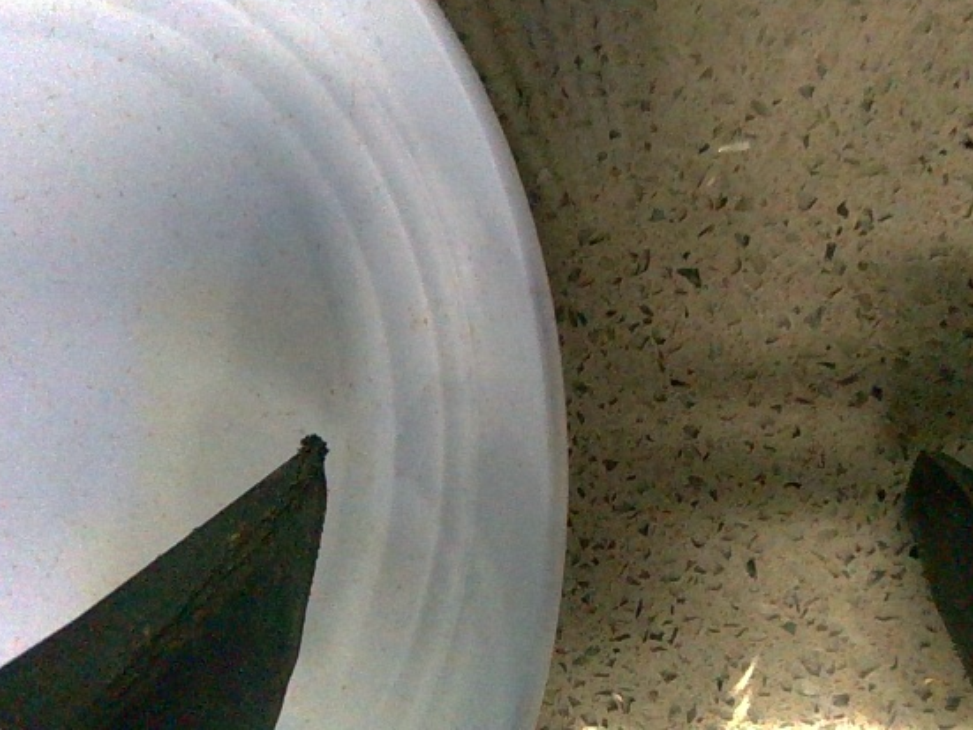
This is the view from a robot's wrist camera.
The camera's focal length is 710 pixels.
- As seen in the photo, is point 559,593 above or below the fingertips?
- Below
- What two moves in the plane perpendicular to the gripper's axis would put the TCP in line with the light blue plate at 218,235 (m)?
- Left 0.062 m, up 0.024 m
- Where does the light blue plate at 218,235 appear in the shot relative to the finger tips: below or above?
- Above
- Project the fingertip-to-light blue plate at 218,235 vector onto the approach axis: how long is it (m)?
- Around 0.029 m
